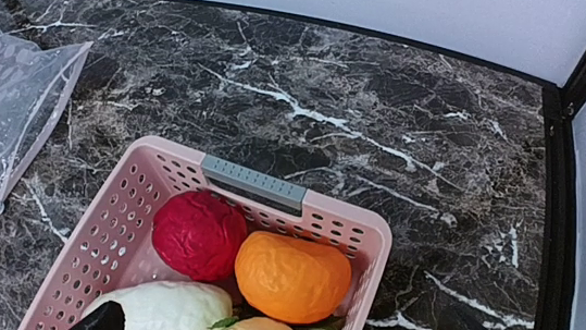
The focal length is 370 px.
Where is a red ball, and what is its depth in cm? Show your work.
Pixel: (198, 235)
Opposite edges: (179, 272), (217, 199)
Span in pixels = sqrt((217 - 179)**2 + (272 - 199)**2) = 82 px
Actual span ~ 6.1 cm
Depth = focal length * actual span / span in pixels = 370 * 6.1 / 82 = 27.5 cm
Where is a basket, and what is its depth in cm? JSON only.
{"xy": [109, 254], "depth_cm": 27.7}
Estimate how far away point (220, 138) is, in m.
0.382
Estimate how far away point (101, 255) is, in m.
0.269
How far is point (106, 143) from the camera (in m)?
0.392
